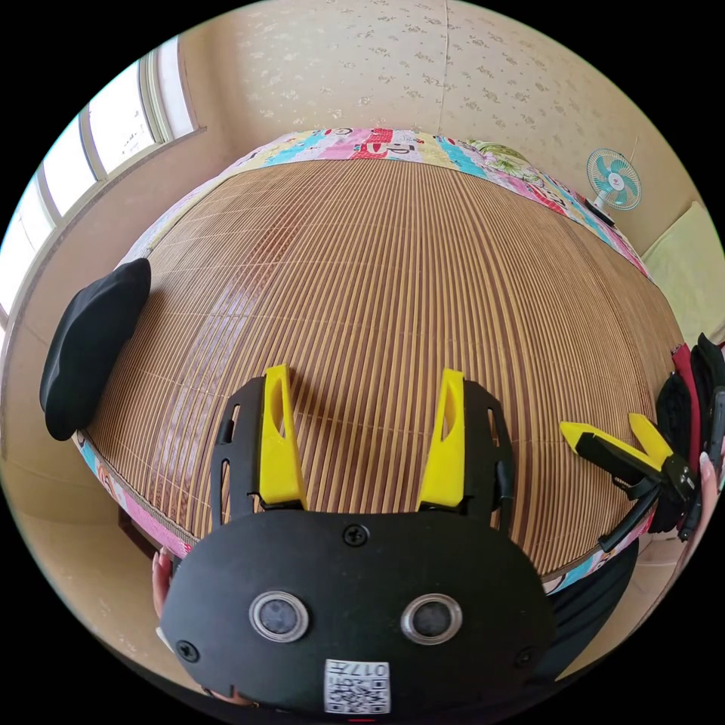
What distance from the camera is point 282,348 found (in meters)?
0.17

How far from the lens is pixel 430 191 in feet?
0.99

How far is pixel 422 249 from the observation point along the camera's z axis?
22.3cm

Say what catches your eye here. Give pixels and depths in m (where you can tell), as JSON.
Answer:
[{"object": "patchwork sheet", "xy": [362, 143]}, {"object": "window", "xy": [113, 128]}, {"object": "bamboo mat", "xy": [393, 287], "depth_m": 0.198}, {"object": "small fan", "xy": [613, 180]}, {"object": "folded black garment", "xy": [92, 346]}]

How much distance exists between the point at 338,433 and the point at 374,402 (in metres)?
0.03

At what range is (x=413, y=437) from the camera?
0.462 feet

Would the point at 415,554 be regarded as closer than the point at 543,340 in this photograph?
Yes

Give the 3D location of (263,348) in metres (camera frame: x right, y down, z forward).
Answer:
(-0.087, -0.019, 0.171)

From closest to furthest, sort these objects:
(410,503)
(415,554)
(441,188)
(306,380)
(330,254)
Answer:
(415,554)
(410,503)
(306,380)
(330,254)
(441,188)

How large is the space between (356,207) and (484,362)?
11.29 inches

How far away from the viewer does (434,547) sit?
4.3 cm

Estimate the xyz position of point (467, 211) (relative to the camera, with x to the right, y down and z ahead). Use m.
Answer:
(0.175, -0.270, 0.278)

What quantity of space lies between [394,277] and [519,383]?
0.15m

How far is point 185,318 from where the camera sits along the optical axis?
19.3 centimetres

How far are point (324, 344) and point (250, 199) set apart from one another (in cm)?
40.7

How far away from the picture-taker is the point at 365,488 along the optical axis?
12.7 centimetres

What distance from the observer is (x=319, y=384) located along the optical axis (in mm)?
157

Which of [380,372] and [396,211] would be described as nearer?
[380,372]
